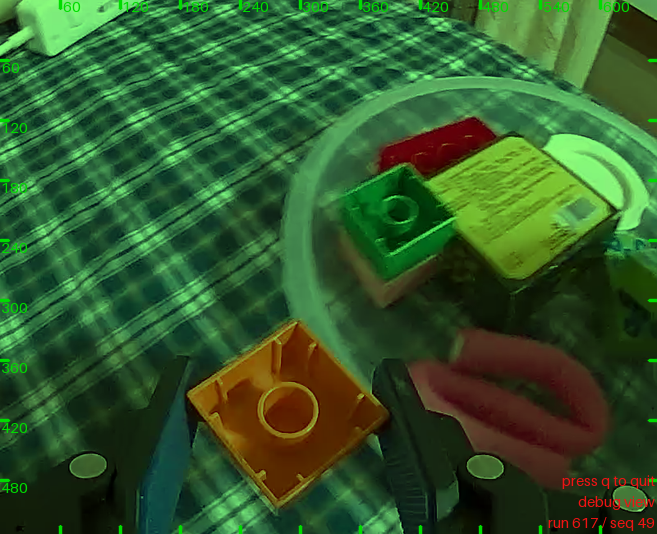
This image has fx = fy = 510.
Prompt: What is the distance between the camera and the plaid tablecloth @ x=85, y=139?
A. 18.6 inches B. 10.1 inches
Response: B

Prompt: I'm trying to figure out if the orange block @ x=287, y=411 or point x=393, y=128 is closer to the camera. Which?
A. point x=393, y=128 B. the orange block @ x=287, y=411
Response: B

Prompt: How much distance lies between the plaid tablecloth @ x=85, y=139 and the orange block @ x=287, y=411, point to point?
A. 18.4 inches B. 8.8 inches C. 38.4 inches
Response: B

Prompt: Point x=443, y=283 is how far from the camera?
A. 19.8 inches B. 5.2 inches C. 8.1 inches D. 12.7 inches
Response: C

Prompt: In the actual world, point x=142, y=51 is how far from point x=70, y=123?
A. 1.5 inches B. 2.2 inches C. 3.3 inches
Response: C

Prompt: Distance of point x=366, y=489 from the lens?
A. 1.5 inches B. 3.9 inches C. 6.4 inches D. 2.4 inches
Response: C

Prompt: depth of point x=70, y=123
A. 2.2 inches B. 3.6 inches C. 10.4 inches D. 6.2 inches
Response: C

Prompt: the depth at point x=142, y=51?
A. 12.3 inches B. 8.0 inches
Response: A

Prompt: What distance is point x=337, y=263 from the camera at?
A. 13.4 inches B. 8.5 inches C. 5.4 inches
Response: B

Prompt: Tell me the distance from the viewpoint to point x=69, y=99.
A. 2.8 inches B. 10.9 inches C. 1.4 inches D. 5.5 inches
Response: B

